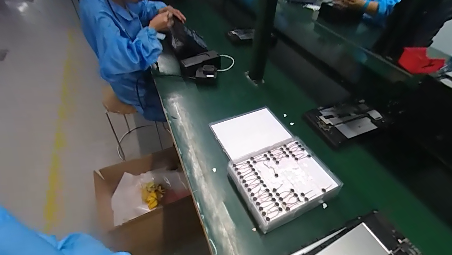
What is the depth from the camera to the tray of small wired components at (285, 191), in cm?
53.6
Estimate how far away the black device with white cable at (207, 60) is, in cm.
86.7
